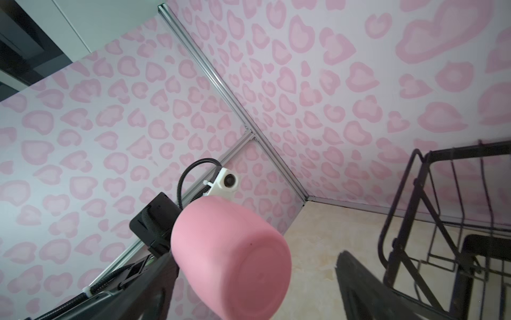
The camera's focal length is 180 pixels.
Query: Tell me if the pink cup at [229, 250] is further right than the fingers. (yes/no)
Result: no
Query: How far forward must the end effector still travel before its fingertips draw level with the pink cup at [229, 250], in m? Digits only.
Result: 0.016
